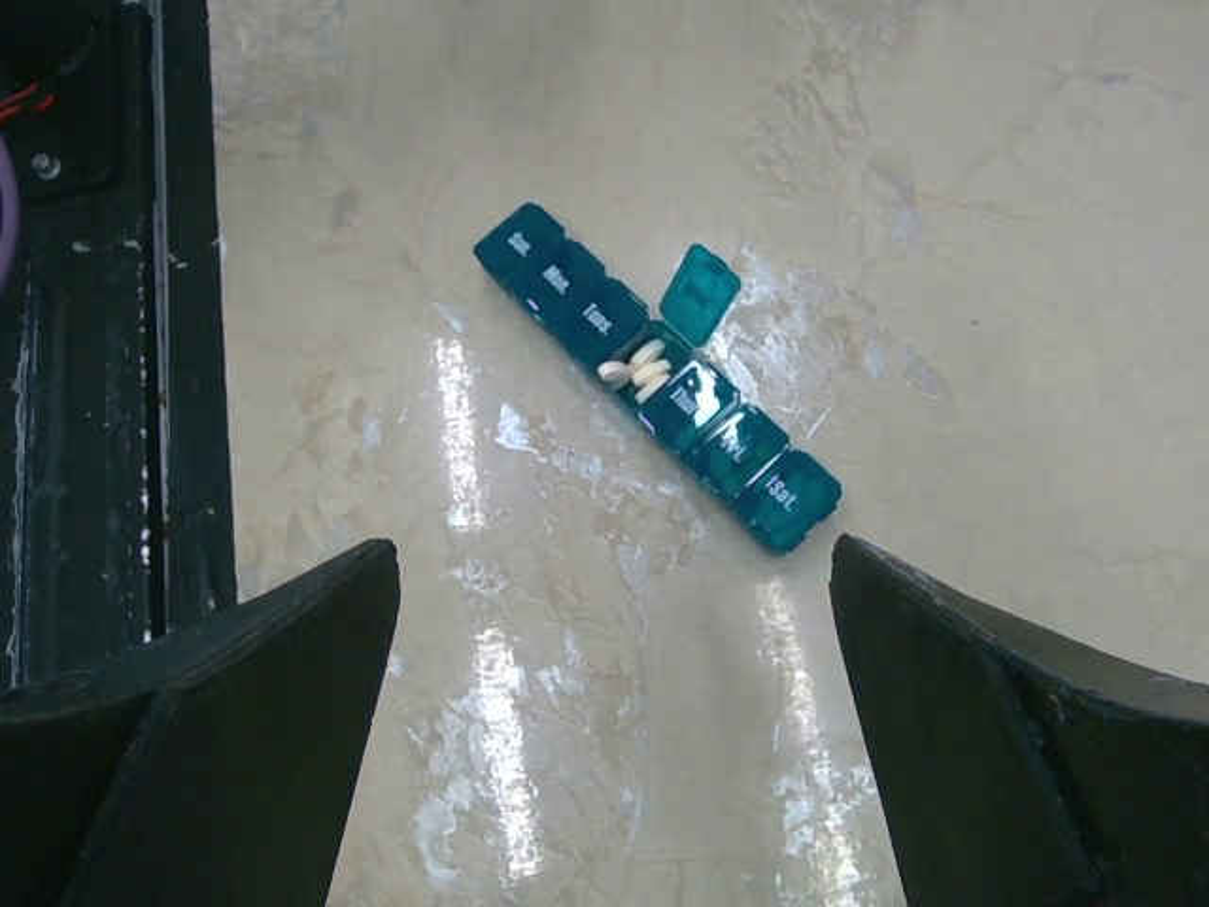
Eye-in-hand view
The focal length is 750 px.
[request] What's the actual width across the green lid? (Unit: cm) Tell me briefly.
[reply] I'd say 2.7 cm.
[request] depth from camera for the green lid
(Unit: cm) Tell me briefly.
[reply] 31.1 cm.
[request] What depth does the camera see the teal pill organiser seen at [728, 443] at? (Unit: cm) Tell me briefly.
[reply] 31.2 cm from the camera.
